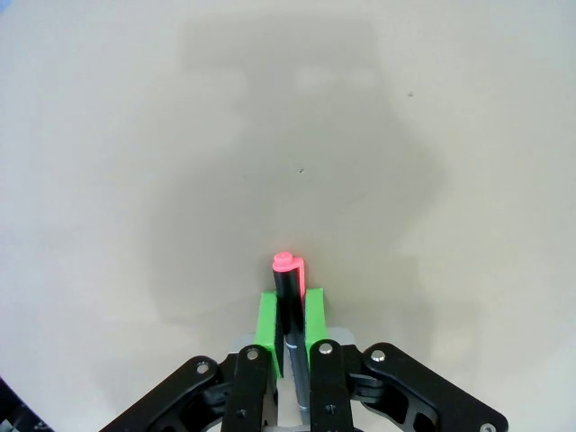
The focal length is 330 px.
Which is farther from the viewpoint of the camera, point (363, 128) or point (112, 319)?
point (112, 319)

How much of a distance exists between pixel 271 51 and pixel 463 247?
12.6 cm

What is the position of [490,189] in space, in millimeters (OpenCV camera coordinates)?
(96, -16, 135)

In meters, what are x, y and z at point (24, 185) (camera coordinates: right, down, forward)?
(-0.148, -0.021, 0.139)

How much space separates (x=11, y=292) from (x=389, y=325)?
0.250m

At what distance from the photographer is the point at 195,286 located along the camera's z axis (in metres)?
0.156

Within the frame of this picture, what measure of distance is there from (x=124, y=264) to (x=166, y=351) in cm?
6.0

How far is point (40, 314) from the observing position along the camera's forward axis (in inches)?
6.73

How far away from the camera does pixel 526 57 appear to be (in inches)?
4.36

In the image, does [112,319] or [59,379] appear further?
[59,379]

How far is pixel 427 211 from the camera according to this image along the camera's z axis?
0.140 m

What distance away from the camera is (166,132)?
0.130 meters

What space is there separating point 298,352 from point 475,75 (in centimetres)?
15.4

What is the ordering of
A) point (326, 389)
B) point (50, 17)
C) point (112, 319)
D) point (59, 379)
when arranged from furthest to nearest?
point (59, 379)
point (112, 319)
point (50, 17)
point (326, 389)

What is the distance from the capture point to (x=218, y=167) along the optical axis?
13.5 cm

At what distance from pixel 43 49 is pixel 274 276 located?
0.538ft

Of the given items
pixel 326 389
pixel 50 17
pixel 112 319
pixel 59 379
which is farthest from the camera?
pixel 59 379

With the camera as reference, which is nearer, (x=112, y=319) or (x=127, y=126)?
(x=127, y=126)

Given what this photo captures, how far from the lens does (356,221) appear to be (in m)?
0.142

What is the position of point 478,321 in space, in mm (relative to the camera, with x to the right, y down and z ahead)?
(110, 58, 163)

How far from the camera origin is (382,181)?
13.6 centimetres

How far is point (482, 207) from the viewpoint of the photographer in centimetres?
13.8

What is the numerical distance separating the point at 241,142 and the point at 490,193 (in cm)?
11.8
